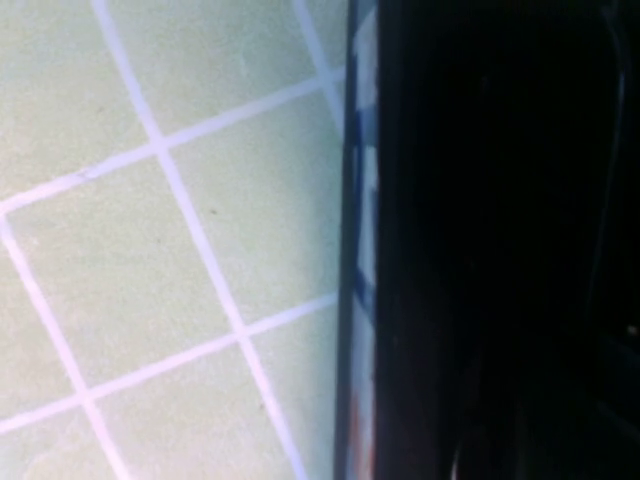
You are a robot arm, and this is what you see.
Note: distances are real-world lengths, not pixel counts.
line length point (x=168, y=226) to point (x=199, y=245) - 0.008 m.
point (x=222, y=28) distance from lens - 0.134 m.
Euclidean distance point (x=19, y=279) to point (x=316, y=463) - 0.084 m.
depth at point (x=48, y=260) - 0.141 m.
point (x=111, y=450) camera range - 0.150 m.
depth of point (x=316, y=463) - 0.155 m.
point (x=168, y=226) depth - 0.141 m.
